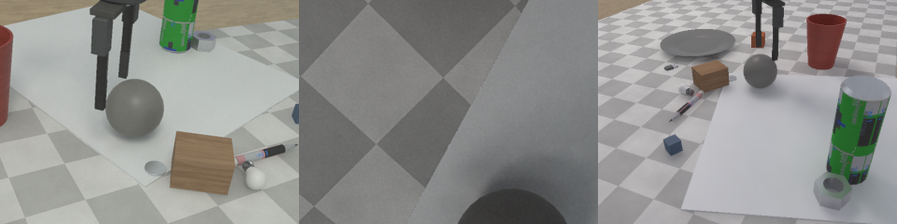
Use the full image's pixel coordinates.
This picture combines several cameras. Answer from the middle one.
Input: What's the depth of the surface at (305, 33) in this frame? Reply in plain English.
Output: Along the camera's viewing axis, the surface at (305, 33) is 19 cm out.
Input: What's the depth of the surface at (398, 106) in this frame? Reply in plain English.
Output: Along the camera's viewing axis, the surface at (398, 106) is 20 cm out.
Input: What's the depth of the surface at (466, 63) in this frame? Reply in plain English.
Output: Along the camera's viewing axis, the surface at (466, 63) is 19 cm out.
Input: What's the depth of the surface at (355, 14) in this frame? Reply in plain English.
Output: Along the camera's viewing axis, the surface at (355, 14) is 19 cm out.
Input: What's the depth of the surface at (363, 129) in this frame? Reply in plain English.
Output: Along the camera's viewing axis, the surface at (363, 129) is 20 cm out.
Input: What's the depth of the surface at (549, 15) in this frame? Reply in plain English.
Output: Along the camera's viewing axis, the surface at (549, 15) is 18 cm out.
